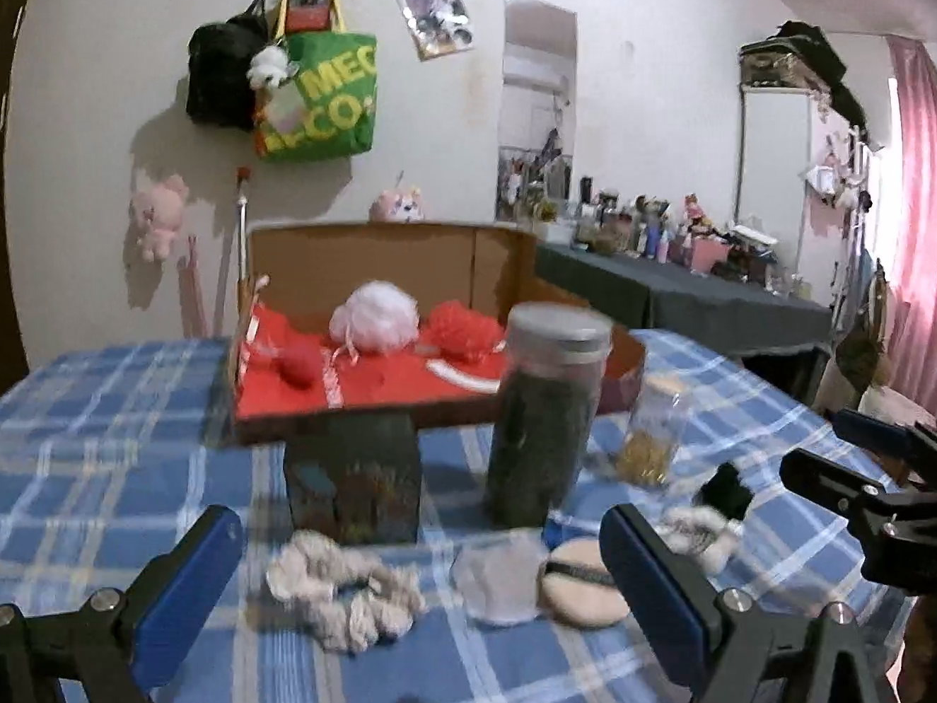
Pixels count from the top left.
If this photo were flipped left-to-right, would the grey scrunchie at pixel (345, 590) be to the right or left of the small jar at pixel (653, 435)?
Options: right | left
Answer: right
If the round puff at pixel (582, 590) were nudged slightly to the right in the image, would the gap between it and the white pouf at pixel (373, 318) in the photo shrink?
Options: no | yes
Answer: no
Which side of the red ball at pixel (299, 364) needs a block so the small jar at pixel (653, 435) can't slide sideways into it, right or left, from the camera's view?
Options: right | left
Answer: right
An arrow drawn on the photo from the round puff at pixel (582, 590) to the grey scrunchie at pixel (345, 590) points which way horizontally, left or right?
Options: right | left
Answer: left
